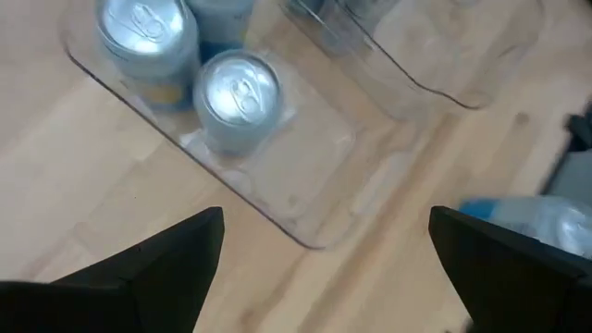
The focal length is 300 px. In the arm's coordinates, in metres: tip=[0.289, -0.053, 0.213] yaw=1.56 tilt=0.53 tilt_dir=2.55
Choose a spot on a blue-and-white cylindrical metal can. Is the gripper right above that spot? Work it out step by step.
Blue-and-white cylindrical metal can: pixel (223, 15)
Where the gripper would land: (245, 205)
Offset right in the image ≈ -0.033 m
Offset up in the image ≈ 0.140 m
Image right, in the arm's axes = (cos(yaw), sin(yaw)) = (cos(1.56), sin(1.56)) = (0.011, 1.000)
Image up, in the arm's axes = (-sin(yaw), cos(yaw)) = (-1.000, 0.011)
Move = offset right × image right + offset up × image up = -0.033 × (0.011, 1.000) + 0.140 × (-1.000, 0.011) = (-0.140, -0.031) m
New position = tip + move = (0.289, -0.053) + (-0.140, -0.031) = (0.149, -0.084) m
Distance to move = √((-0.140)² + (-0.031)²) = 0.143 m
Lined up (within 0.02 m)? 0.143 ≥ 0.02, so no
